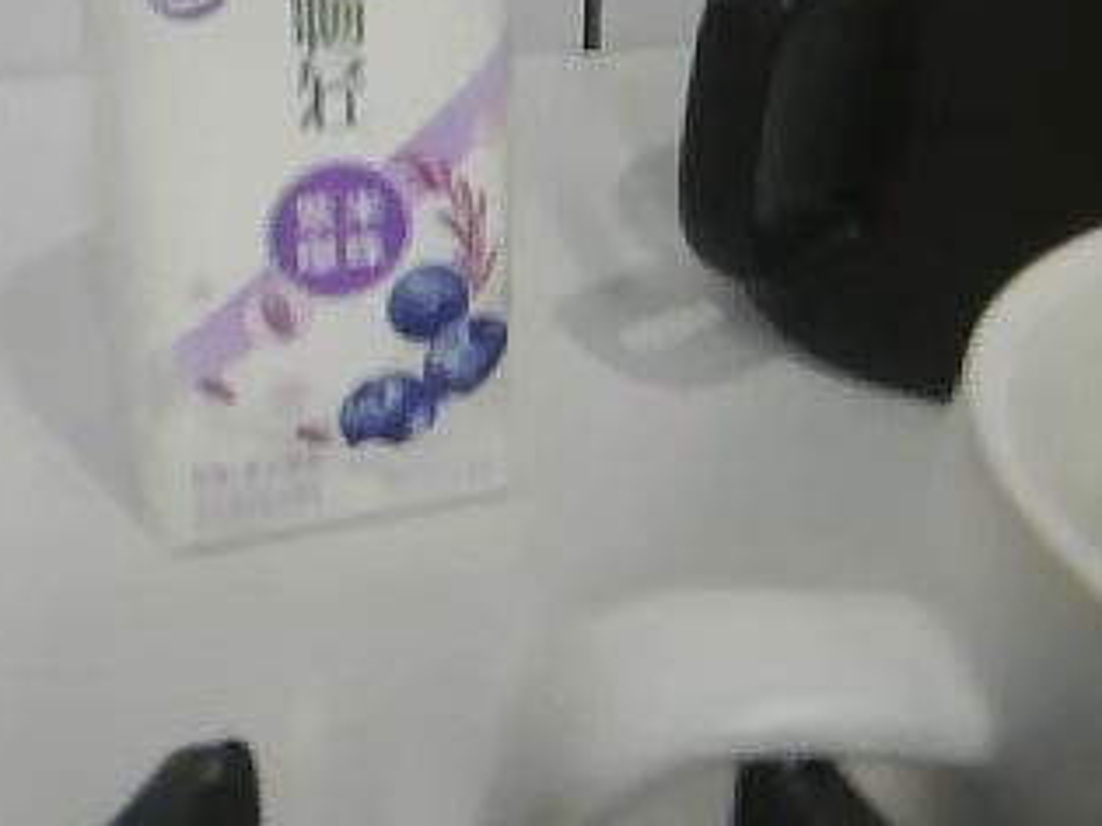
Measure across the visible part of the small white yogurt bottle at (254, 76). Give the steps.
Actual size ≈ 5.4 cm
Edge pixels: (91, 93), (509, 52)
Size in the image = sqrt((509 - 91)^2 + (93 - 52)^2) = 420 px
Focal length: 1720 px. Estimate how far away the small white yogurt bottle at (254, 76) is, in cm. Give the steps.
Distance from the camera = focal length * actual size / size in the image = 1720 * 5.4 / 420 = 22.1 cm
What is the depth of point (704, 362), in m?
0.289
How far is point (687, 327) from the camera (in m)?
0.300
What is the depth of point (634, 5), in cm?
42.8
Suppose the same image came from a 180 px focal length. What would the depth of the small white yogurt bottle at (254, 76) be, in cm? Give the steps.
Distance from the camera = focal length * actual size / size in the image = 180 * 5.4 / 420 = 2.3 cm
